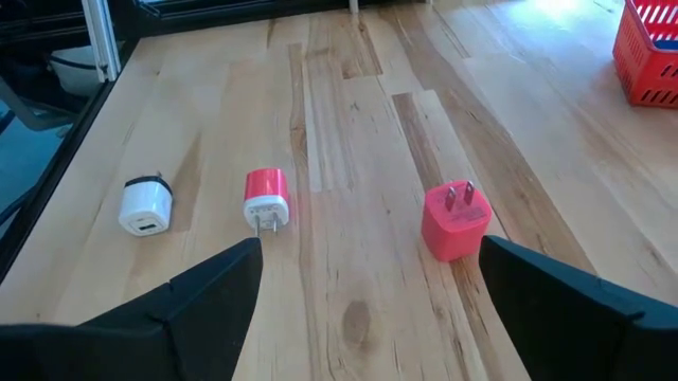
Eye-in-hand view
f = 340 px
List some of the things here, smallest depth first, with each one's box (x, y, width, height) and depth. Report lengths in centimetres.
- pink power adapter: [422, 181, 70, 80], 20.3 cm
- red white usb charger: [244, 168, 46, 68], 23.6 cm
- white black usb charger: [119, 176, 54, 60], 24.3 cm
- red plastic basket: [613, 0, 65, 108], 28.0 cm

